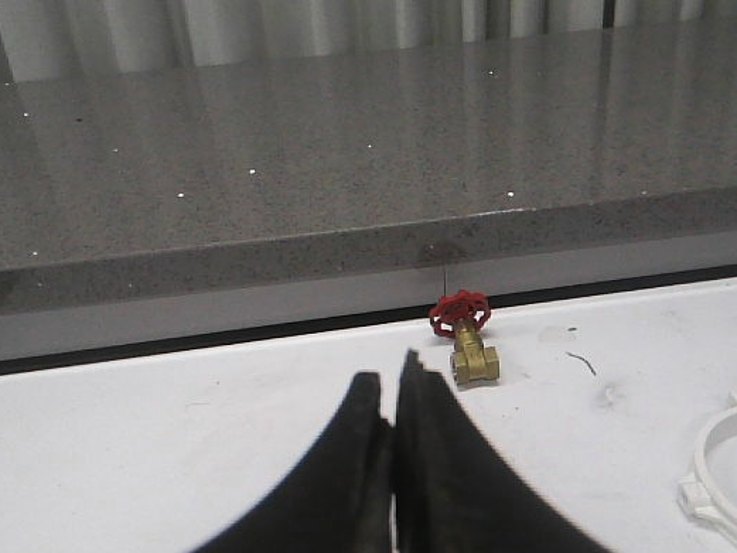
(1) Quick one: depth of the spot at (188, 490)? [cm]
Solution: 46.6cm
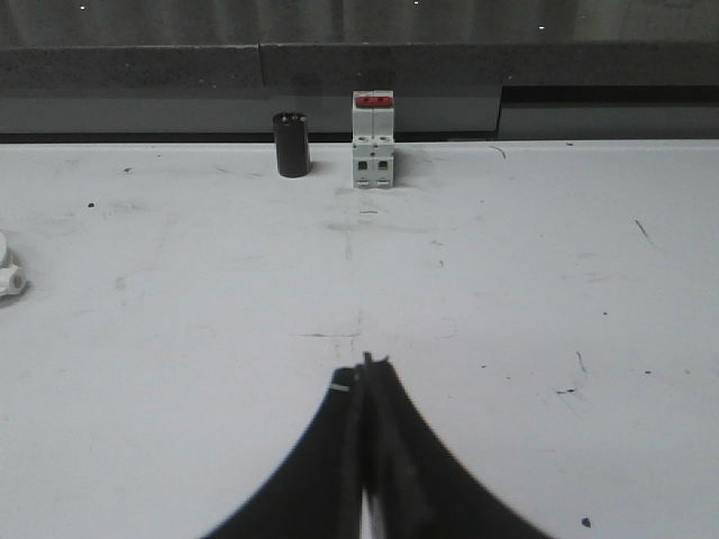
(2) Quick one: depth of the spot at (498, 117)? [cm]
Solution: 54.9cm
